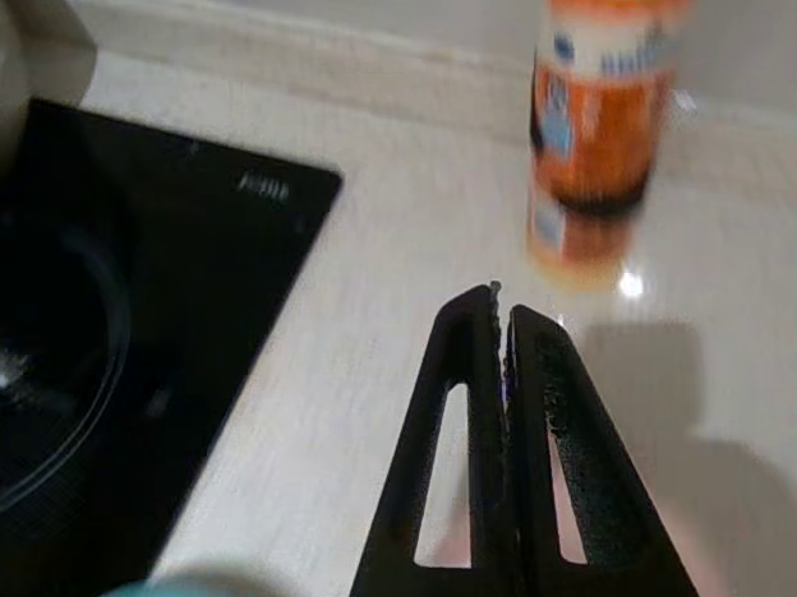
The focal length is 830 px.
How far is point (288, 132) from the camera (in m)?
0.497
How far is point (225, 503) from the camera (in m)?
0.393
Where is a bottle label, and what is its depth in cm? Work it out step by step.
Position in the image: (607, 46)
Opposite edges: (534, 84), (670, 97)
Size in the image = √((670 − 534)² + (97 − 84)²) = 137 px
Physical size ≈ 5.5 cm
Depth = focal length × physical size / size in the image = 830 × 5.5 / 137 = 33.3 cm
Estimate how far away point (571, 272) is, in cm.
42.9
